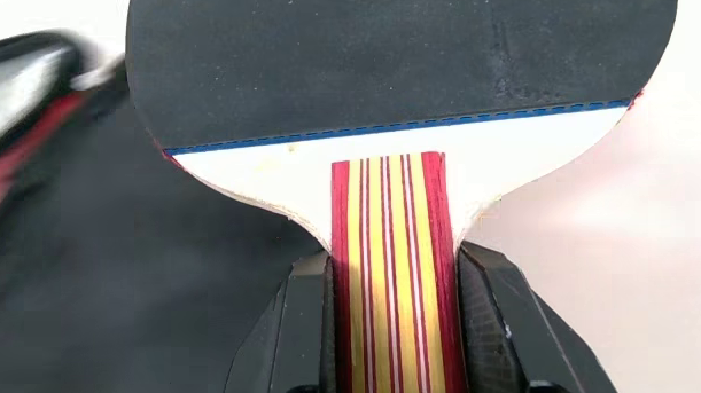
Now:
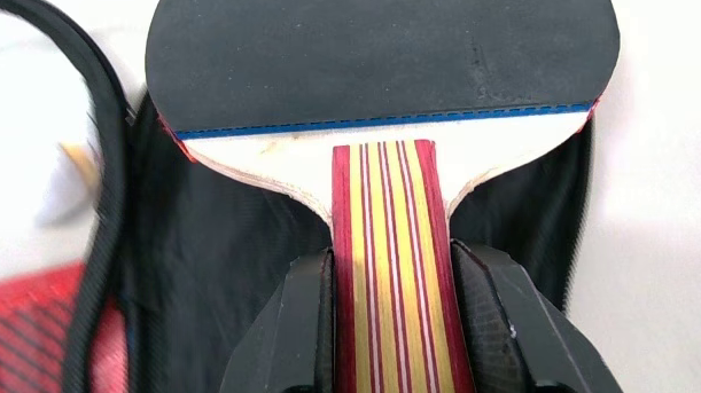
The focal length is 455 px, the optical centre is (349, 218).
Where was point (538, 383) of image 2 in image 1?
on the gripper
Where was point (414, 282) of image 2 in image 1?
moved
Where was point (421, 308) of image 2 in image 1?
moved
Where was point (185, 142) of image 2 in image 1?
moved
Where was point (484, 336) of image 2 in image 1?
on the gripper
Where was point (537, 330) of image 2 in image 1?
on the gripper
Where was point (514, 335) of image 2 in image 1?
on the gripper
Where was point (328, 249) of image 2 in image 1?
on the gripper
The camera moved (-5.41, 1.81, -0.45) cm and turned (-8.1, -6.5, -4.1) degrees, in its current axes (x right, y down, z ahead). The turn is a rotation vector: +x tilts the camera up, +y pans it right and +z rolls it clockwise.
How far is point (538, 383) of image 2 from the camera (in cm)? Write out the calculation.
Same point in image 1: it moves with the camera, so can't triangulate
Depth ≈ 5.7 cm
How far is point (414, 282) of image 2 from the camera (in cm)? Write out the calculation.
Same point in image 1: it moved, so can't triangulate
Depth ≈ 8.5 cm
